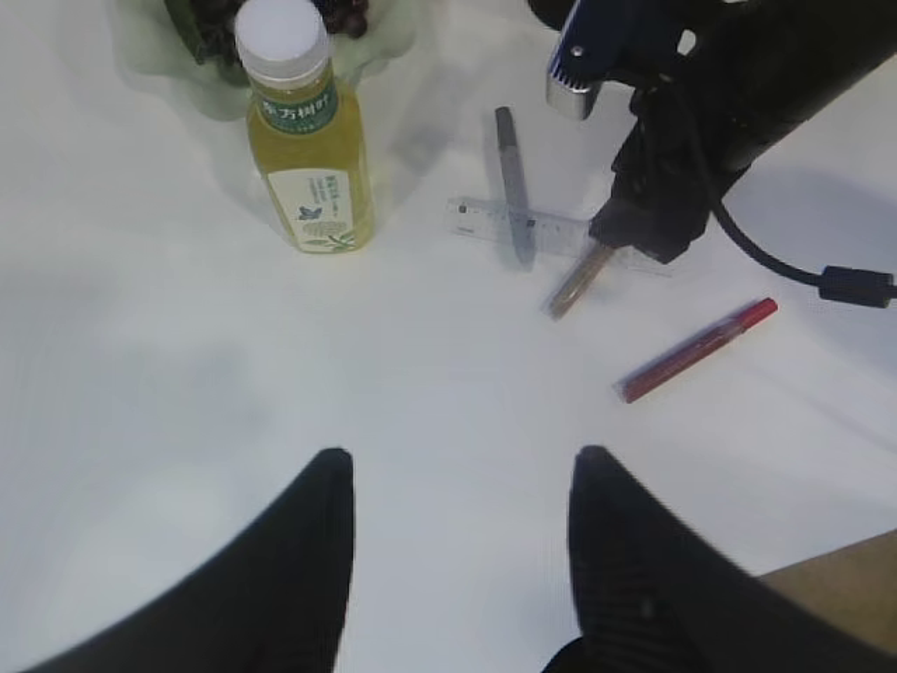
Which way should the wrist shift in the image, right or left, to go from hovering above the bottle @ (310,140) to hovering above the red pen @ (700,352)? Right
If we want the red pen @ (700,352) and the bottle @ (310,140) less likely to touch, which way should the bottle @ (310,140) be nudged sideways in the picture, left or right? Left
